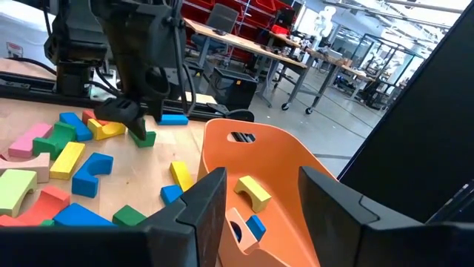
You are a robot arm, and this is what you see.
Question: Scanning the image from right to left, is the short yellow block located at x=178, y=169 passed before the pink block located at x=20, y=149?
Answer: Yes.

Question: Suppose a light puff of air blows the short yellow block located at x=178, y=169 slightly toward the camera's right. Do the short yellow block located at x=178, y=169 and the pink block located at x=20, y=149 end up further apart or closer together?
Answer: Further apart.

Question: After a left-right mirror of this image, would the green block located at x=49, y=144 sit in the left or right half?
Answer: Right.

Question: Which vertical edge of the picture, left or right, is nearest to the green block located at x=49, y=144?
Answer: Left.

